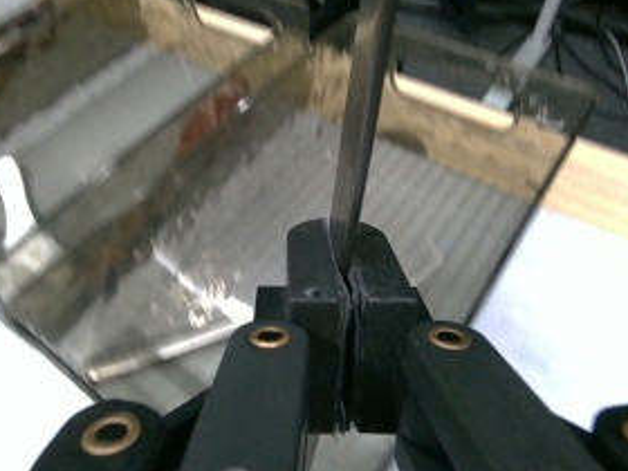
From the viewpoint of this photo, the spot at pixel (1, 458) is 226 millimeters away.
The camera is separated from the spot at pixel (164, 223) by 250 millimeters.
The camera is separated from the spot at pixel (223, 411) by 55 millimeters.
From the camera's viewpoint, the farther of the spot at pixel (346, 460) and the spot at pixel (292, 263) is the spot at pixel (346, 460).
Behind the spot at pixel (196, 386), at a greater camera distance, sits the spot at pixel (543, 45), by 1229 millimeters.
The vector from the spot at pixel (196, 386) to the spot at pixel (223, 411) has a length of 205 millimeters.
